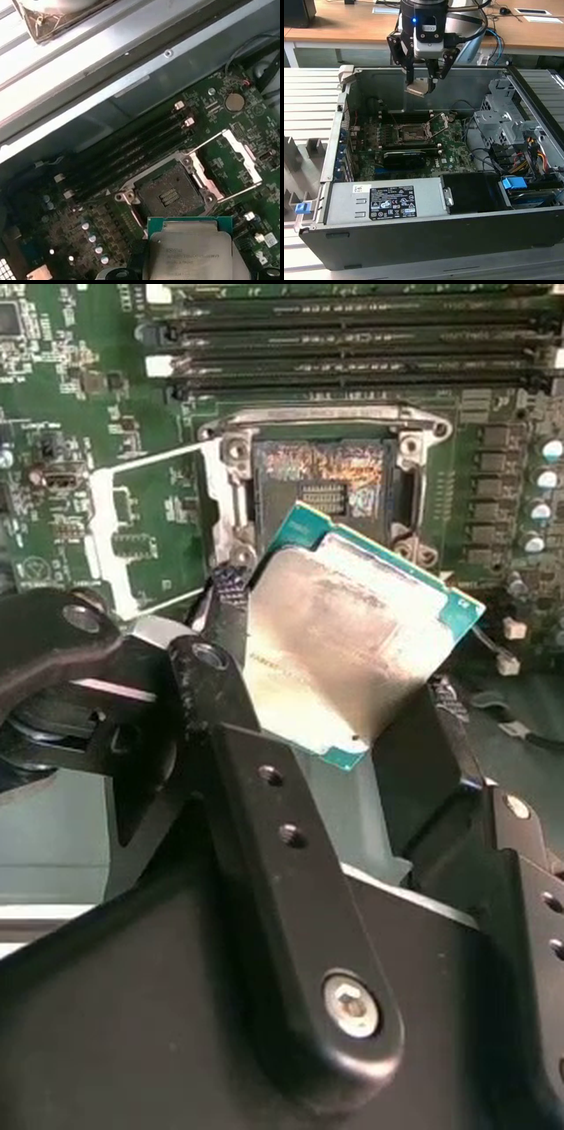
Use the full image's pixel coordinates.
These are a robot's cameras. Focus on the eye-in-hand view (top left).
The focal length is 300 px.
What's the distance from my viewpoint to the cpu cover at <231, 165>? Give it in mm. No need to be exact.
Answer: 316
Next, the distance between point <185, 129> and the cpu cover at <231, 165>. Give it in mm. No need to be exact.
Answer: 63
Say the depth of point <185, 129>. Give it in mm. No need to be exact.
Answer: 318
What distance is point <51, 196> from the camera at? Give it in mm. No need to be exact.
Answer: 339
How far is point <101, 73> from me, looking through this camera? Give it in mm. No need to be exact.
Answer: 185
Now find how far point <51, 196> is from point <172, 232>. Give it in mm. No need to be exact.
Answer: 214
